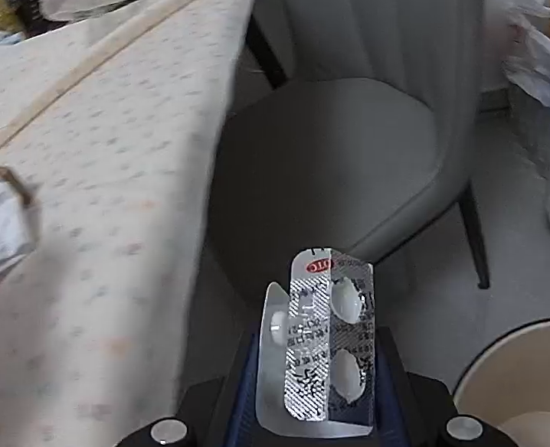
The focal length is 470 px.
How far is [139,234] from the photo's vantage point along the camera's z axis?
9.66 inches

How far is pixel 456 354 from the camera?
863 millimetres

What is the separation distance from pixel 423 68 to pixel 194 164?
507 millimetres

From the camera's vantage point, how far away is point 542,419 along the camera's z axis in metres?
0.546

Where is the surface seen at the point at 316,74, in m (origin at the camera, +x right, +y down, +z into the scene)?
(0.078, -0.288, 0.877)

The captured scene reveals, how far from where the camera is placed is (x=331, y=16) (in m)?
0.776

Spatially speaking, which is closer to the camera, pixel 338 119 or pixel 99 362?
pixel 99 362

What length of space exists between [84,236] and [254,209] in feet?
1.446

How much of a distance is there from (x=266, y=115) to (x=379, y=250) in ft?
1.234

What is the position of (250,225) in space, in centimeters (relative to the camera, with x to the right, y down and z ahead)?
(-3.5, 0.3, 67.6)

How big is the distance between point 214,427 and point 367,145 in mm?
643

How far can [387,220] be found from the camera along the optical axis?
1.920 feet

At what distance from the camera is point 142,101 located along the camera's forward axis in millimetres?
359

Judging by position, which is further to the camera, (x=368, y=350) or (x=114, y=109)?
(x=114, y=109)

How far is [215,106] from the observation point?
0.330 meters

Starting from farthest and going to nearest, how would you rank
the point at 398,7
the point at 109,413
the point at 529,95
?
1. the point at 529,95
2. the point at 398,7
3. the point at 109,413

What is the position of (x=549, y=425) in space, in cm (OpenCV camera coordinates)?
(38.0, 28.6, 53.4)

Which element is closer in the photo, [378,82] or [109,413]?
[109,413]

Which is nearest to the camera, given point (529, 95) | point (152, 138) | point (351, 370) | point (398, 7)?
point (351, 370)

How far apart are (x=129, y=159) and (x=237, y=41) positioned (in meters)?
0.172

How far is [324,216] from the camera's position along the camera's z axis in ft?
2.062

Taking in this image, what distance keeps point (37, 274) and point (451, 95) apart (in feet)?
1.592

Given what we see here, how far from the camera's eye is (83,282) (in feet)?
0.769
